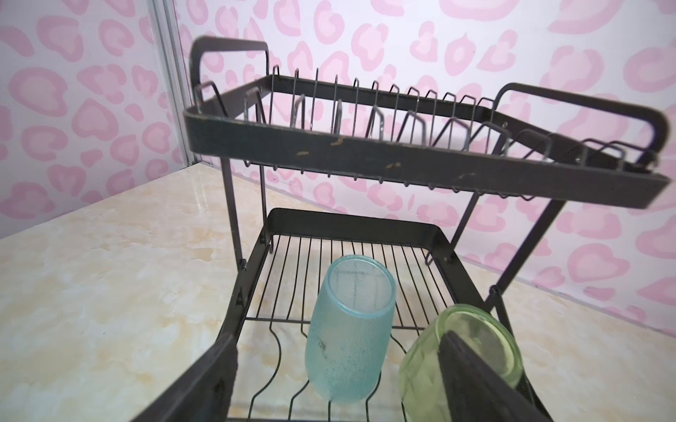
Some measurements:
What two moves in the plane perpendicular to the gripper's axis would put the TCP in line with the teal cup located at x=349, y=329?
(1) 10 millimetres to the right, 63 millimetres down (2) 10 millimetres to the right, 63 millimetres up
(1)

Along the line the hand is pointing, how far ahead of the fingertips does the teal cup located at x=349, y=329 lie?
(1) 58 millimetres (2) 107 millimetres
(1)

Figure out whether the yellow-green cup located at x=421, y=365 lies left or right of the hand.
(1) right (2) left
(1)

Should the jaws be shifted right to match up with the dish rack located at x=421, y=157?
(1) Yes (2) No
(1)

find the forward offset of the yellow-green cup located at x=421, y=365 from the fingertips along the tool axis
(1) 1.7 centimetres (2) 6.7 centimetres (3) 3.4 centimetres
(2)

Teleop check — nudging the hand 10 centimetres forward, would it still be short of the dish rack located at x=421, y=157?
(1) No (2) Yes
(1)

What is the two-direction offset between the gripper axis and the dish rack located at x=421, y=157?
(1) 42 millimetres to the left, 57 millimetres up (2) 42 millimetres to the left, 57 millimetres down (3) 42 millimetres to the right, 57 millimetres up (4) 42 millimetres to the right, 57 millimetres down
(3)

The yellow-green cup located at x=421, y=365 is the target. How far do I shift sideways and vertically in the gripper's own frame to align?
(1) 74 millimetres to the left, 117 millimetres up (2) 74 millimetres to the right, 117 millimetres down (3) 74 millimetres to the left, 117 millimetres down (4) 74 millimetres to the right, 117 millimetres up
(2)

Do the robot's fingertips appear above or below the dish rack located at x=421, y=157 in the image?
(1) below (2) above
(1)

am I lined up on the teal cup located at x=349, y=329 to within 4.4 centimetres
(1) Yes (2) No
(2)

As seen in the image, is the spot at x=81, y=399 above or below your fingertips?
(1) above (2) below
(2)

